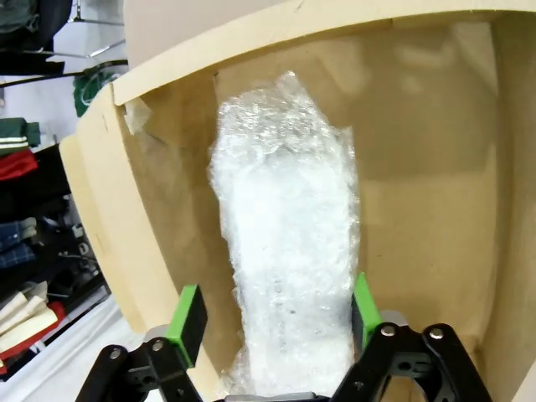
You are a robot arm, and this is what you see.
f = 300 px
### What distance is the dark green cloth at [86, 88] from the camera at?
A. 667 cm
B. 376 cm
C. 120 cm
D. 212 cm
C. 120 cm

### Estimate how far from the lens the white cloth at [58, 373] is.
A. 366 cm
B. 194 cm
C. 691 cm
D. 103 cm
D. 103 cm

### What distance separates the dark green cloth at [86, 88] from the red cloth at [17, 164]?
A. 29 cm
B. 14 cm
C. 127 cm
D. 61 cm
D. 61 cm

